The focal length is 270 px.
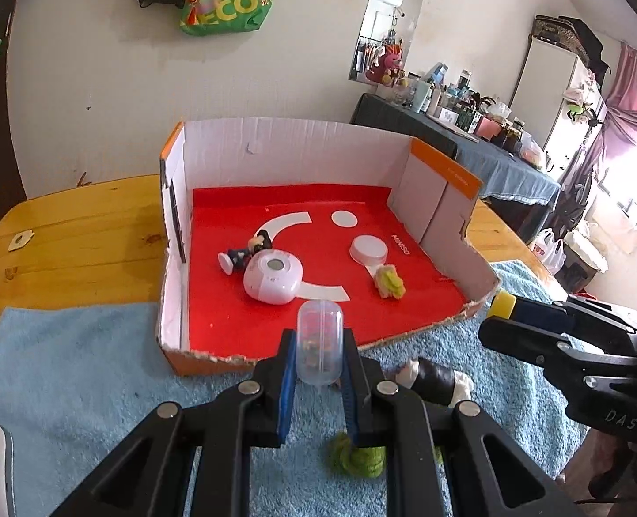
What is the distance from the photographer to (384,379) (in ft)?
0.274

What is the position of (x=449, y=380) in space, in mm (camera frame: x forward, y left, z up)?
(170, -98, -90)

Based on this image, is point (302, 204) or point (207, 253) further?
point (302, 204)

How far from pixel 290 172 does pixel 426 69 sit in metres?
1.384

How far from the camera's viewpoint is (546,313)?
120mm

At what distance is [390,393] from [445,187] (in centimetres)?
26.3

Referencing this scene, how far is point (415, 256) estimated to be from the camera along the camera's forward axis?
0.975 feet

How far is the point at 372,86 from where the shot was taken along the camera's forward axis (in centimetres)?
116.3

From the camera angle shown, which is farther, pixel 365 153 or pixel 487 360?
pixel 365 153

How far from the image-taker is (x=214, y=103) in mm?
989

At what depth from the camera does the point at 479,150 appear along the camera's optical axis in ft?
2.682

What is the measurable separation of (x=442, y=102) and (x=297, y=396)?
1.432 metres

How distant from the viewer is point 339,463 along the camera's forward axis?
5.32 inches

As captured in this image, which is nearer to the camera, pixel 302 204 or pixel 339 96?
pixel 302 204

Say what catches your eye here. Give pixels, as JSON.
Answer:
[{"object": "clear capsule", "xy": [319, 342]}]

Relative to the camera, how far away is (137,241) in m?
0.249

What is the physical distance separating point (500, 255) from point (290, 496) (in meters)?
0.424

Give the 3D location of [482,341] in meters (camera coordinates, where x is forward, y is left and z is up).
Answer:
(0.120, -0.087, -0.043)
